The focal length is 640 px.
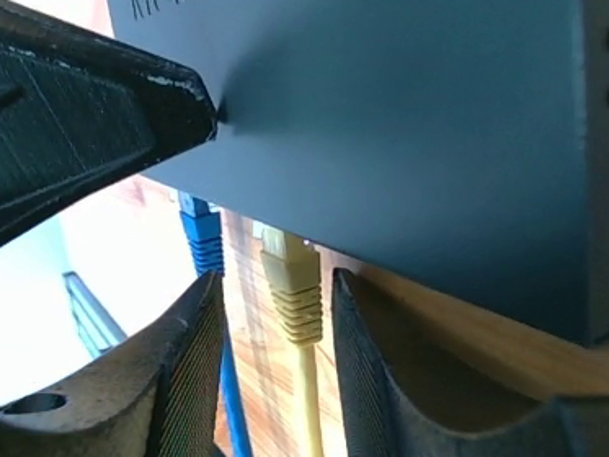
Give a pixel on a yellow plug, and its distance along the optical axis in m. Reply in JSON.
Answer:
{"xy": [294, 286], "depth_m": 0.141}

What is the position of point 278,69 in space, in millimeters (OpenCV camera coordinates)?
(-4, -26, 101)

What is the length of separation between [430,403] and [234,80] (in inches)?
2.71

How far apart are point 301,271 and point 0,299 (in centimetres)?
61.5

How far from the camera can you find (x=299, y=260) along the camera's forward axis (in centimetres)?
14.0

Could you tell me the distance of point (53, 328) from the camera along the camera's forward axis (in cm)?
69.5

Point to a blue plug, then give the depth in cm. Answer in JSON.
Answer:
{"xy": [200, 232], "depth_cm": 19.1}

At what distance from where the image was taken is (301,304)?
143 millimetres

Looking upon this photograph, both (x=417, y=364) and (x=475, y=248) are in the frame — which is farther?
(x=417, y=364)

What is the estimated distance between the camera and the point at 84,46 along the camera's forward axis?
0.11 metres

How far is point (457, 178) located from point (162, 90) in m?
0.07

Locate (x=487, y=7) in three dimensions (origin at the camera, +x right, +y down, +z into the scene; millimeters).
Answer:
(18, -22, 61)

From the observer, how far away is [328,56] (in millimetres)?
88

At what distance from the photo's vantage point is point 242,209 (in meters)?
0.13

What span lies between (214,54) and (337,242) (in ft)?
0.16

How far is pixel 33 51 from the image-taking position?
106 mm

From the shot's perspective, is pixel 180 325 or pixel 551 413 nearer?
pixel 551 413

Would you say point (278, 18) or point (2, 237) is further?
point (2, 237)

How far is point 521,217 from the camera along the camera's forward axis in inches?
2.54
